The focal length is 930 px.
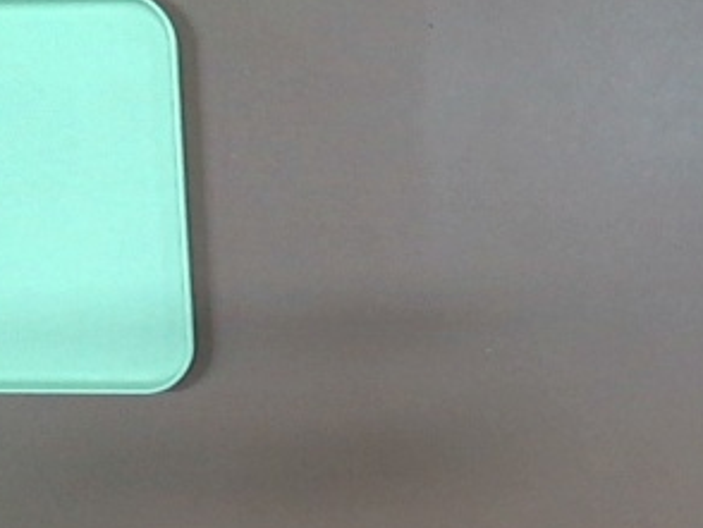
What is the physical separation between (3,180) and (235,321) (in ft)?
0.592

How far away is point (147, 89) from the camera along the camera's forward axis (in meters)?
0.645

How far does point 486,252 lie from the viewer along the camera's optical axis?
0.611m

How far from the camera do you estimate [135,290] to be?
0.659m

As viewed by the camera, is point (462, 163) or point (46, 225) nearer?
point (462, 163)

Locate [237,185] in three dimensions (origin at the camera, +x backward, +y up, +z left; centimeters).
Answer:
(-64.2, 5.1, 7.3)

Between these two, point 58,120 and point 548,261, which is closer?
point 548,261

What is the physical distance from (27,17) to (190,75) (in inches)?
4.41

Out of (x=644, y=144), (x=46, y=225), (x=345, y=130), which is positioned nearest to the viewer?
(x=644, y=144)

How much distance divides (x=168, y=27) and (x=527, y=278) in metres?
0.283

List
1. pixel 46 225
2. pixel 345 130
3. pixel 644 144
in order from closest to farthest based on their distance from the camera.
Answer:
pixel 644 144 → pixel 345 130 → pixel 46 225

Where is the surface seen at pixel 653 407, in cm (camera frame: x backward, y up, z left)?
(-59.7, -9.6, -20.3)

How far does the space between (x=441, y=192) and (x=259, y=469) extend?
23.2 centimetres

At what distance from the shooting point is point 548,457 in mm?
615

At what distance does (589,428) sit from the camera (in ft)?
1.994

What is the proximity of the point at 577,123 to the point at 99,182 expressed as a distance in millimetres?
320

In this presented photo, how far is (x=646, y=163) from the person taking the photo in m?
0.585

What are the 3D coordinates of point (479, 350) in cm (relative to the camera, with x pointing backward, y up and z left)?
(-61.9, -5.8, -8.7)

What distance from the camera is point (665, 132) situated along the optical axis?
581 mm

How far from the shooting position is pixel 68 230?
665 millimetres

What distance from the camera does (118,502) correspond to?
68.1 centimetres

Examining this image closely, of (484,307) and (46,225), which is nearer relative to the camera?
(484,307)

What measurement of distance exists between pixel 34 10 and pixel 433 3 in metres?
0.261
